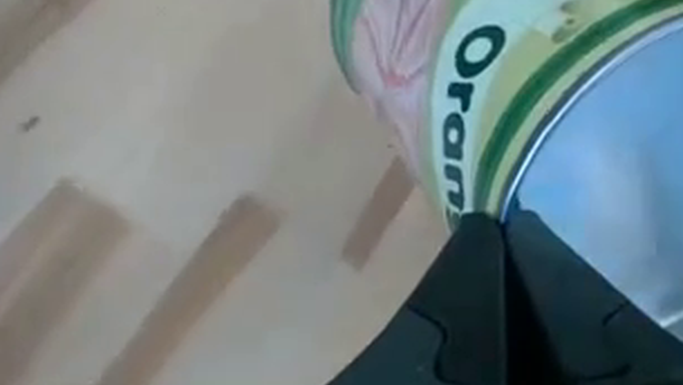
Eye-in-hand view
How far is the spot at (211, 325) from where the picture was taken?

20.2 cm.

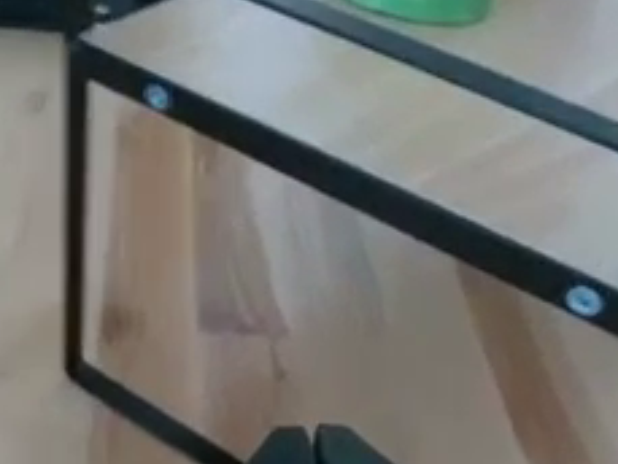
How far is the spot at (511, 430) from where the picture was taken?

37.1 cm.

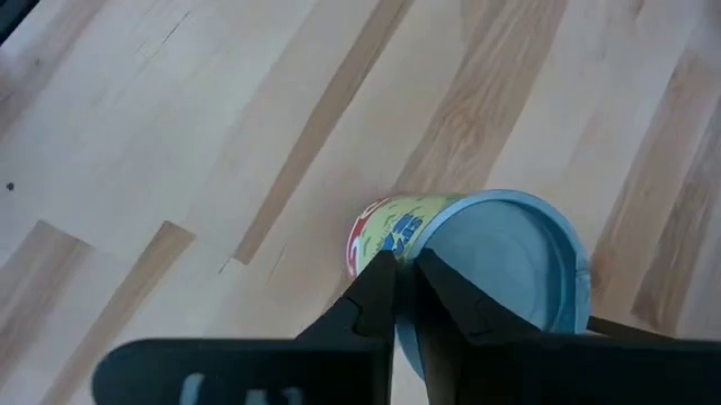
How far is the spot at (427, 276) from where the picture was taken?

8.6 cm.

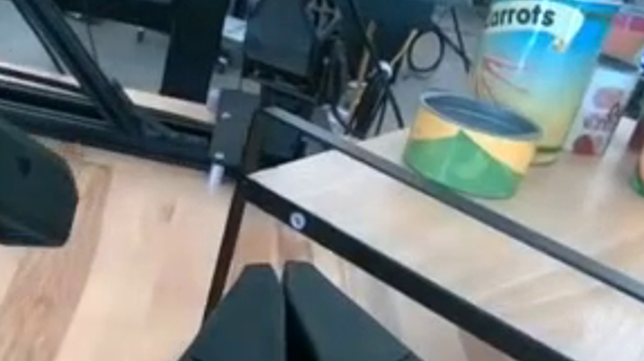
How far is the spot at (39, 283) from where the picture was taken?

45.7 cm.

